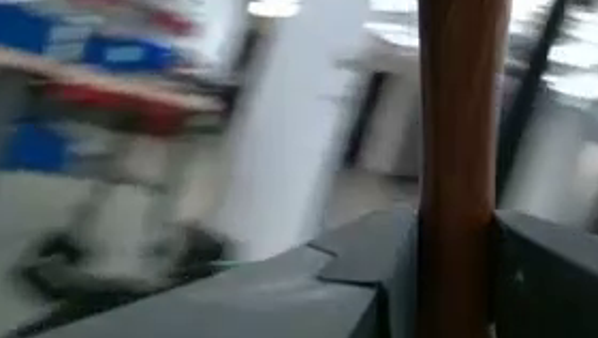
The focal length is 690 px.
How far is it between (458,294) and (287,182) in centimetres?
432.3

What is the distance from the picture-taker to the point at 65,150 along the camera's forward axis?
14.176ft

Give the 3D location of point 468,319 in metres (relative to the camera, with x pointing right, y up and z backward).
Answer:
(0.026, -0.023, -0.104)

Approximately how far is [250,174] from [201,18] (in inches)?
49.59

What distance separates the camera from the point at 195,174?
15.636ft

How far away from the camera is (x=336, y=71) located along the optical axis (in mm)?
4349

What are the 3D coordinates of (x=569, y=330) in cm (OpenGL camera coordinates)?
(3.0, -1.8, -7.5)

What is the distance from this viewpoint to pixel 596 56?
4359 mm

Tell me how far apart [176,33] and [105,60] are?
92.9cm

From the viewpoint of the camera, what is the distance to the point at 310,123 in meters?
4.381

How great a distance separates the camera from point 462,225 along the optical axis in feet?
0.332

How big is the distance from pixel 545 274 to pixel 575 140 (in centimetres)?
498.3

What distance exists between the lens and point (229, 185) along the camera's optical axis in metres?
4.365

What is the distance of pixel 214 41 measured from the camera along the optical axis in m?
4.962

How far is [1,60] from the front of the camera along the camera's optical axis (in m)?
3.439

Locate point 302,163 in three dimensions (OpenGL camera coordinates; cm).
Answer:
(3.4, 3.8, -441.9)

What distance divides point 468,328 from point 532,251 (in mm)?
26
